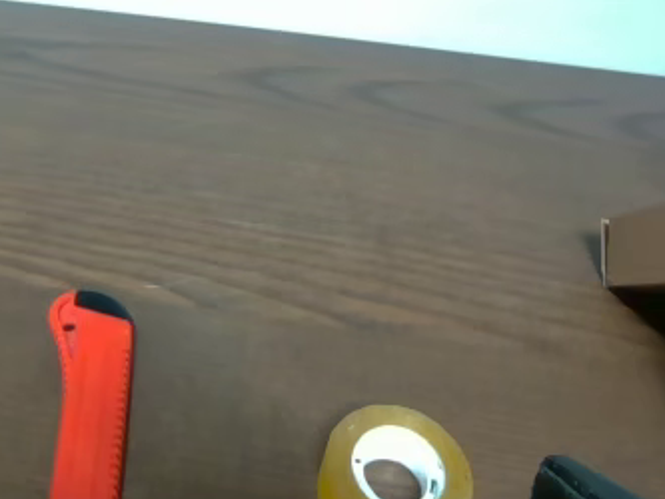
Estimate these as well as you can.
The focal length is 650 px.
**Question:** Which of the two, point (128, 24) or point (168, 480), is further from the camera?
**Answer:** point (128, 24)

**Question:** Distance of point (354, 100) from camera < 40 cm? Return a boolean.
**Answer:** false

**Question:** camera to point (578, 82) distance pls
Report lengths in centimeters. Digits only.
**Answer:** 58

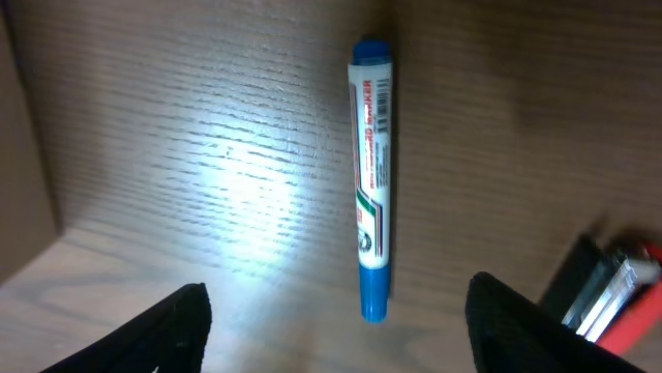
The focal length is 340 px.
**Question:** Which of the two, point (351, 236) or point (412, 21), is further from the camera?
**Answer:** point (351, 236)

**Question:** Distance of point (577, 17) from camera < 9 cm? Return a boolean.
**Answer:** false

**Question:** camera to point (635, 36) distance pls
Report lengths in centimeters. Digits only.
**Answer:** 12

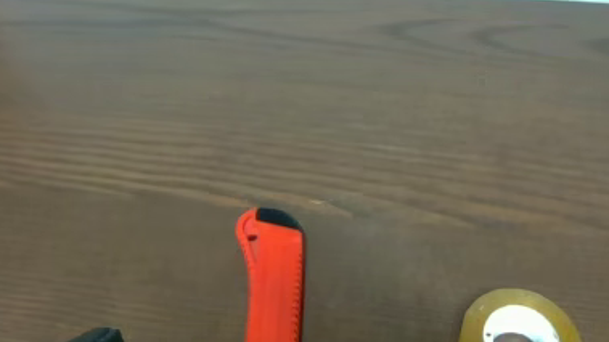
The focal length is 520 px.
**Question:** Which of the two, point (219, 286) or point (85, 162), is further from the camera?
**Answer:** point (85, 162)

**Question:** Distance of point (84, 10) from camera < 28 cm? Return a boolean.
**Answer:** false

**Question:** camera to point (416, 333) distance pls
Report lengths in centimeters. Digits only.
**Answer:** 25

